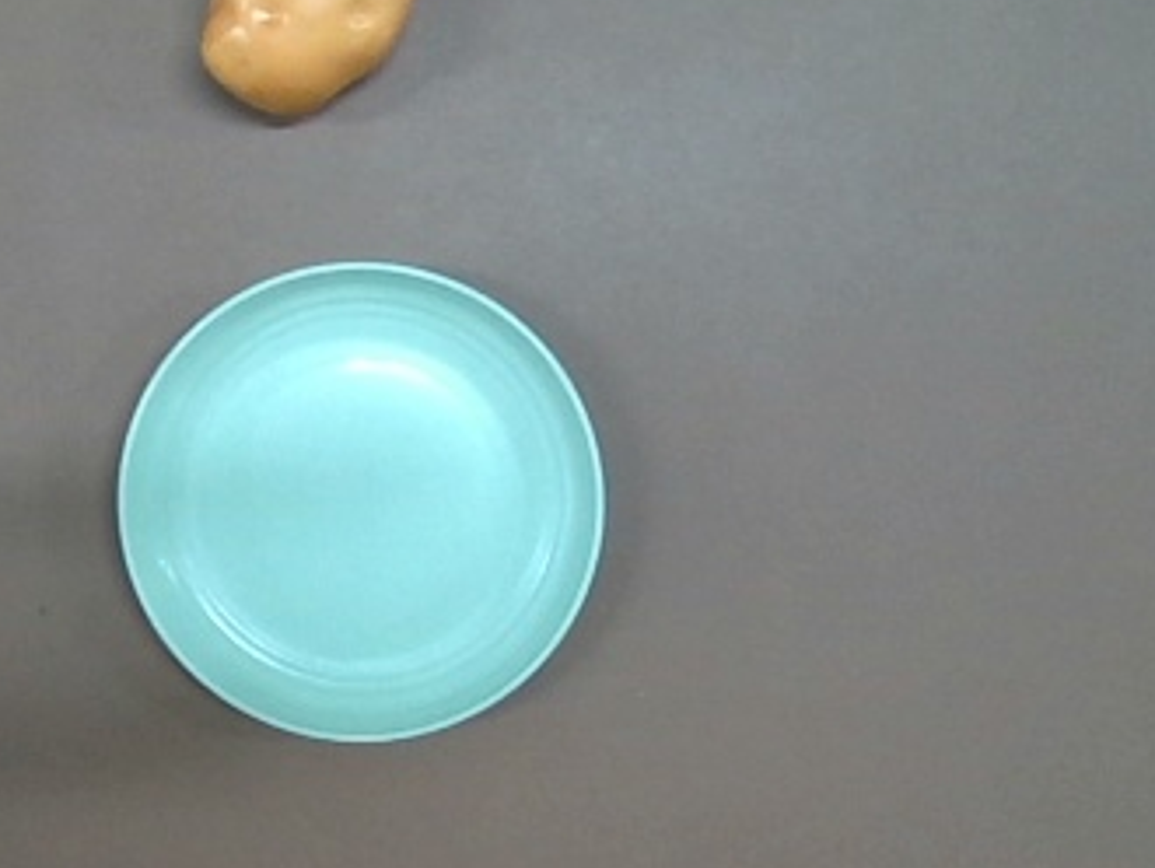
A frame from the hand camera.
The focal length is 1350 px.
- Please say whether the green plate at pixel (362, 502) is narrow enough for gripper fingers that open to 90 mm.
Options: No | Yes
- No
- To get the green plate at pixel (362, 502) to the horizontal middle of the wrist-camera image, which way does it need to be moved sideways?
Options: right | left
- right
